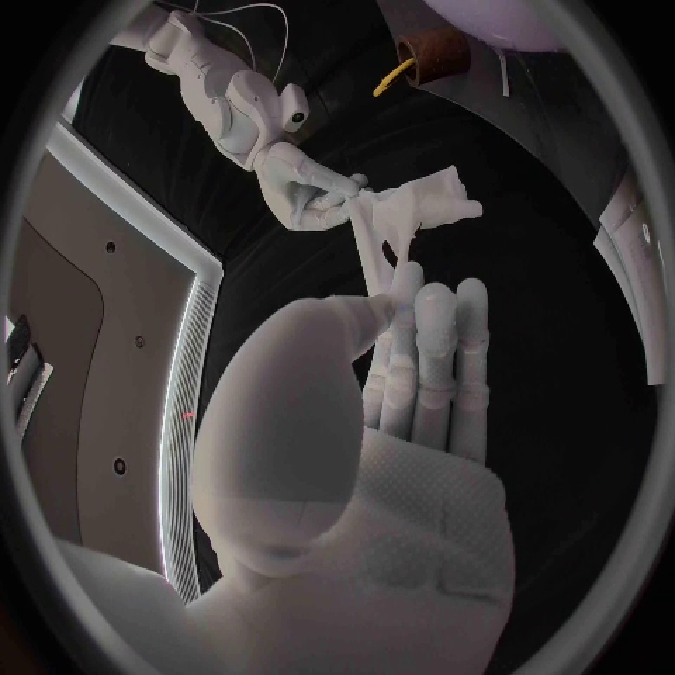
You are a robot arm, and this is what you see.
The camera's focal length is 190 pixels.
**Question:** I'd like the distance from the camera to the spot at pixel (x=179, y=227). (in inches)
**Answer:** 43.0 inches

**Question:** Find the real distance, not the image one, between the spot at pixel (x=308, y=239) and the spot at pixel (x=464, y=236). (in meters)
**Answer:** 0.704 meters

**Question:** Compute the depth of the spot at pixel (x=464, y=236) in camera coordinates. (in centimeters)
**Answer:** 48.7 centimeters

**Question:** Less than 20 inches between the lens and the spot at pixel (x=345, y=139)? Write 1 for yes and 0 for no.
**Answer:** 0

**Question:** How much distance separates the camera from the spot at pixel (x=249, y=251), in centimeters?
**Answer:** 127.6 centimeters

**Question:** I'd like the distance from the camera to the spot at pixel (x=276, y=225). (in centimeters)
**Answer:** 115.9 centimeters

